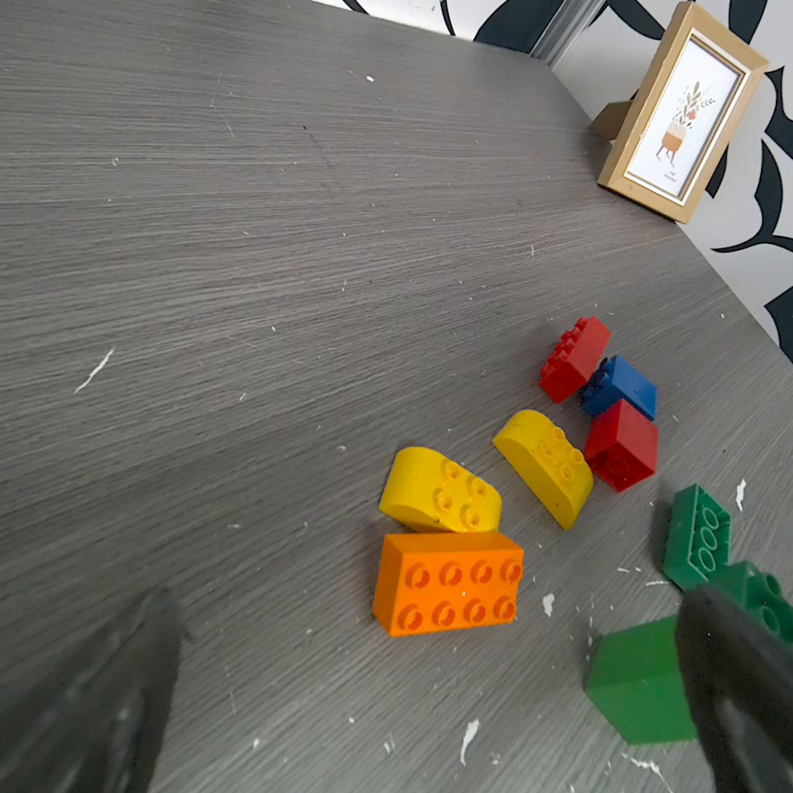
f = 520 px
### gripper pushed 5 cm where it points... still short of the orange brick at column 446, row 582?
Yes.

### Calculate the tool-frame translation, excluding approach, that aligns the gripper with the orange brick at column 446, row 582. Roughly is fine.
Right by 1 cm, then down by 10 cm.

